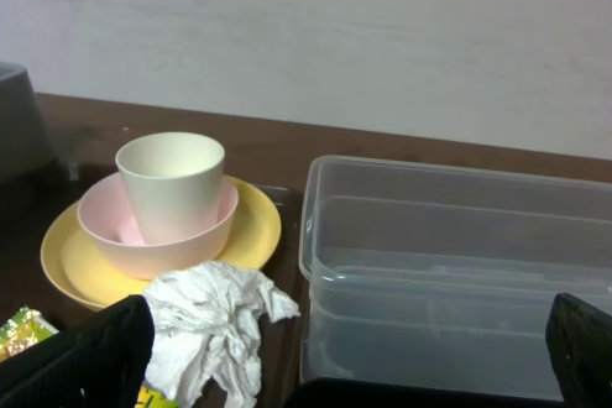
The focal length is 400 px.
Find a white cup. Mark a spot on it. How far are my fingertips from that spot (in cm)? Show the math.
Where the fingertips would meet: pixel (341, 331), depth ≈ 9.5 cm
White cup: pixel (168, 162), depth ≈ 32.2 cm
Forward = object depth − fingertip depth = 32.2 − 9.5 = 22.7 cm
Right of the fingertips ≈ -14.0 cm
Down from the fingertips ≈ -5.2 cm
Total distance = √(forward² + right² + down²) = √(22.7² + (-14.0)² + (-5.2)²) = 27.2 cm
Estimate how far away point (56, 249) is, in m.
0.306
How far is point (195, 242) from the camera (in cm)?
29.5
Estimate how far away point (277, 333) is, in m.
0.277
